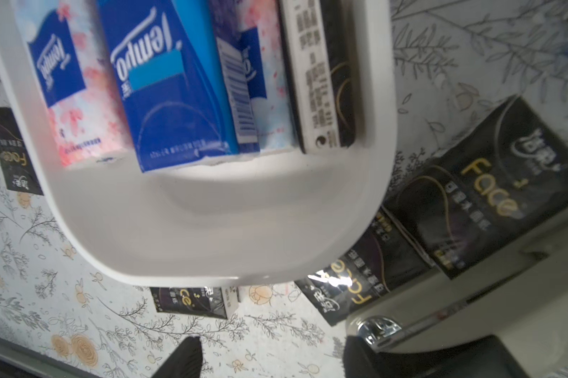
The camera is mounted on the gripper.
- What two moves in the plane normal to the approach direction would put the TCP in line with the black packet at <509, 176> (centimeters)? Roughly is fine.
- Right: 9 centimetres, up: 6 centimetres.
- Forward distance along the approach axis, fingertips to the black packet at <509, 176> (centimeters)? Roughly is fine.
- 3 centimetres.
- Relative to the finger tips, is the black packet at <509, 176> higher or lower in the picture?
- Higher.
